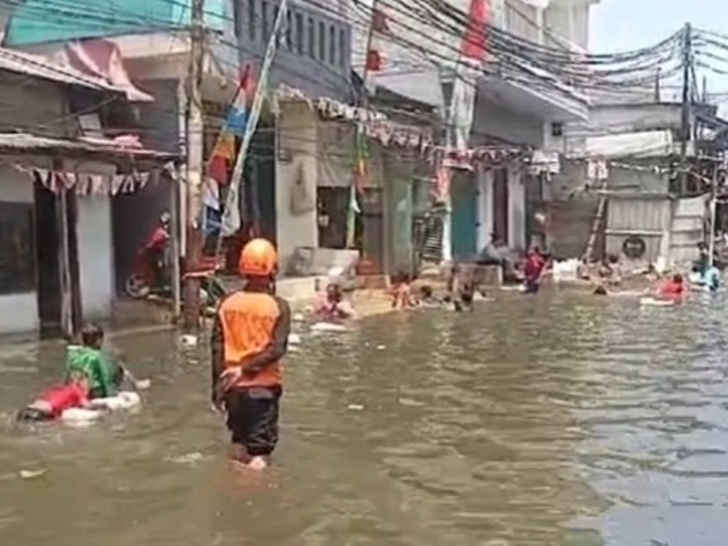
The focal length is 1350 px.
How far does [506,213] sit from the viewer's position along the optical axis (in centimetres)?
4260

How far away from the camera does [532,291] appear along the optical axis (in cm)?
2988

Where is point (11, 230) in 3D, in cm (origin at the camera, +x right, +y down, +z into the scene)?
(-487, -59, 1854)

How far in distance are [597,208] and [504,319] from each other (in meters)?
21.1

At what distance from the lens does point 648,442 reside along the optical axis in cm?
1039

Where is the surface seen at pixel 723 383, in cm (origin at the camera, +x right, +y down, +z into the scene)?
(379, 116, 1427)

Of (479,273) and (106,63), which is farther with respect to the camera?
(479,273)

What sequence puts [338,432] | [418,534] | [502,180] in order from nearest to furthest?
[418,534] → [338,432] → [502,180]

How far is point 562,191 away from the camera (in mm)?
44907

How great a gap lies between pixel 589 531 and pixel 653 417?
453 cm

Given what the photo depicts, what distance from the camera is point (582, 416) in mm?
11769

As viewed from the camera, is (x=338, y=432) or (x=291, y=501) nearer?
(x=291, y=501)

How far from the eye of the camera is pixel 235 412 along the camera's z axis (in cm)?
861

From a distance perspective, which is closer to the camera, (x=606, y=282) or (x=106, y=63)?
(x=106, y=63)

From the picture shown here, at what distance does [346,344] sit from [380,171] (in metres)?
13.7

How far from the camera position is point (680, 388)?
13.9 m

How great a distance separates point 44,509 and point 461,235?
3122 centimetres

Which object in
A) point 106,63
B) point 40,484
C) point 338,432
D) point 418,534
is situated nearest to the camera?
point 418,534

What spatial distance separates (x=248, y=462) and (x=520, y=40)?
25.9 metres

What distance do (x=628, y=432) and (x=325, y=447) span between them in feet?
8.29

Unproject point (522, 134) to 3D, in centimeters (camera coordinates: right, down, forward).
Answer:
(496, -433, 4243)

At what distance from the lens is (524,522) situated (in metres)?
7.57

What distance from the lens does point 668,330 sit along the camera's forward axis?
2097 centimetres
